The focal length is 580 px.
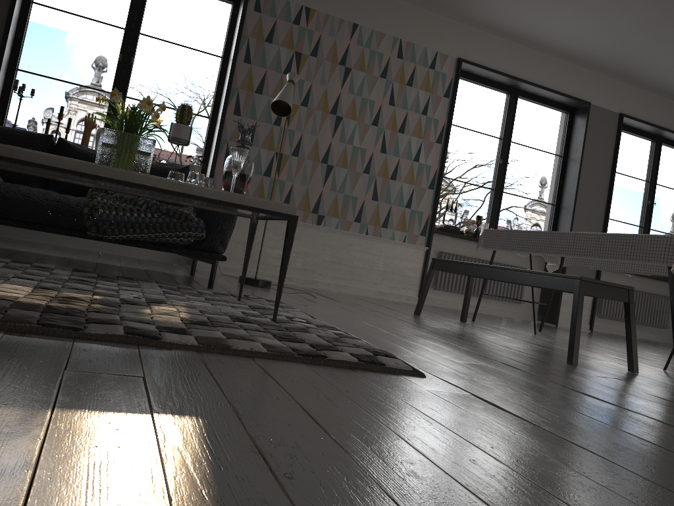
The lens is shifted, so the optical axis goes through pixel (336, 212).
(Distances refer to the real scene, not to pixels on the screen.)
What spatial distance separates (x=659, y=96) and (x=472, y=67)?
2728mm

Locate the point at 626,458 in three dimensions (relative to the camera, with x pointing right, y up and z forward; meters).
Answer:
(0.64, -0.54, 1.29)

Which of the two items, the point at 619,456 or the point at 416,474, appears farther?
the point at 619,456

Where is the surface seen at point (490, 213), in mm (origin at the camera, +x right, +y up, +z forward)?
(1727, 0, 6542)

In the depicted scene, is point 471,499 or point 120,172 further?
point 120,172

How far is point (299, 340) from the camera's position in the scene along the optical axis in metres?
1.99

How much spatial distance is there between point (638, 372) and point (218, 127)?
12.5 feet

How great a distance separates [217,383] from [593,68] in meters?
6.64

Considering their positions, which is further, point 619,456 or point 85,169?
point 85,169

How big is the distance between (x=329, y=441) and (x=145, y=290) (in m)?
1.93

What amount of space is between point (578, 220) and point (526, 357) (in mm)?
4267

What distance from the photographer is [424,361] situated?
2210 mm

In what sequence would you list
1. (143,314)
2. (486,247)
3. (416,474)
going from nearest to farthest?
(416,474) < (143,314) < (486,247)

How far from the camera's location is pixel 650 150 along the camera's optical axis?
24.6 ft

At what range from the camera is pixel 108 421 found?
94 cm

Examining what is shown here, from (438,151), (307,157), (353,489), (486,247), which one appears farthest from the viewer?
(438,151)

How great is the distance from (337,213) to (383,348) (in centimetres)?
337

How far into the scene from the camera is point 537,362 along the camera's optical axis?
2807mm

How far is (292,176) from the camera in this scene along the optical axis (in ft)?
18.0

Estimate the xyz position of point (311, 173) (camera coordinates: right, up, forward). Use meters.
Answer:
(-0.25, 0.38, 5.56)

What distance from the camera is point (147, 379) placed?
1238mm

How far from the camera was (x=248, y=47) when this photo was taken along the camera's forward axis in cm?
535

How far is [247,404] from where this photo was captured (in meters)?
1.19
